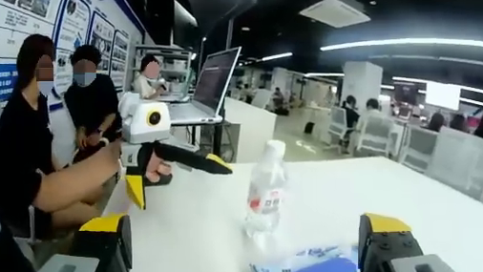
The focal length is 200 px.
A crop window is centered on the laptop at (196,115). To re-center it on the bottle at (270,177), which way should it slide, right or left?

Right.

Suppose we store range-from-camera for the laptop and the bottle at (270,177). Which gets the minimum of the two ranges, the laptop or the bottle at (270,177)?

The bottle.

Which side of the bottle at (270,177), left or right from the camera's view, can a gripper come in from sideways with no risk of bumping the laptop?

Right.

